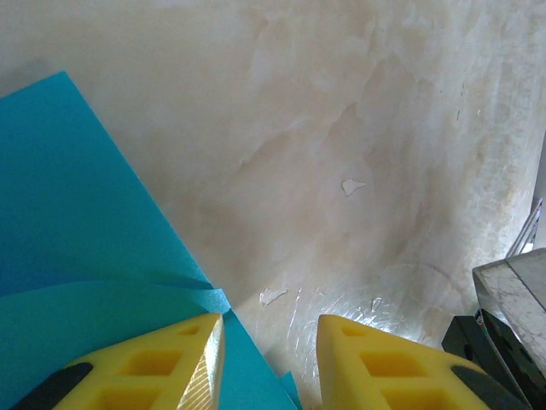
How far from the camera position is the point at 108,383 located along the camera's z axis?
5.9 centimetres

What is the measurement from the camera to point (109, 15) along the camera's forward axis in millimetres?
62

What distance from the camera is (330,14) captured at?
0.339ft

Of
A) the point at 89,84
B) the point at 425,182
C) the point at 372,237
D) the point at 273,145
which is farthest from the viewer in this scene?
the point at 425,182

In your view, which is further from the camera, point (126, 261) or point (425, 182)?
point (425, 182)

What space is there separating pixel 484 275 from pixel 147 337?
0.10m

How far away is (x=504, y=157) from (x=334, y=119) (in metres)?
0.27

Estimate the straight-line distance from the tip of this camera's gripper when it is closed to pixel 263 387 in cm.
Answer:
3.1

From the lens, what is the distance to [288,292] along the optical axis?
11.7 cm

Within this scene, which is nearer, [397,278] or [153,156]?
[153,156]

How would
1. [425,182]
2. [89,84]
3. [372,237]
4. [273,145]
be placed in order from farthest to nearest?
1. [425,182]
2. [372,237]
3. [273,145]
4. [89,84]

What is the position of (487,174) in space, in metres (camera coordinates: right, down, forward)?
(0.180, -0.027, 0.272)

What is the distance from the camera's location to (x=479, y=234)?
0.29 m

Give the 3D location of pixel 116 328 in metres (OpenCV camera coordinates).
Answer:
(-0.033, 0.026, 0.072)

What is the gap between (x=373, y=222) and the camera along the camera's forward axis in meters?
0.15

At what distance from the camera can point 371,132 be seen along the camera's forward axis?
13.4 cm

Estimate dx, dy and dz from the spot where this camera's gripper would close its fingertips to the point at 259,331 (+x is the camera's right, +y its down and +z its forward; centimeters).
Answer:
(-0.3, 0.7, 1.7)

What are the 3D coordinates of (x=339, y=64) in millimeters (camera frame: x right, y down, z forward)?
(24, -48, 111)

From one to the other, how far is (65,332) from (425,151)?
6.78 inches

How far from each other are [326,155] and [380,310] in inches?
4.00

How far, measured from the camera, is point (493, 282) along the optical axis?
0.10 meters

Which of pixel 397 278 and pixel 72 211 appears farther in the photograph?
pixel 397 278

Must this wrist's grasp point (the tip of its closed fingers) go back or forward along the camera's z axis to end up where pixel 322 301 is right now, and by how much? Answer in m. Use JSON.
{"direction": "forward", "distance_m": 0.040}

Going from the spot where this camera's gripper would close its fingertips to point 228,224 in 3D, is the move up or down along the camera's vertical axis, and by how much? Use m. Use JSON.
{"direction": "up", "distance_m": 0.030}

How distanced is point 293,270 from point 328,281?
2.5 cm

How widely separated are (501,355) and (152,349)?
0.14 meters

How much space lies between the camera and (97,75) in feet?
0.20
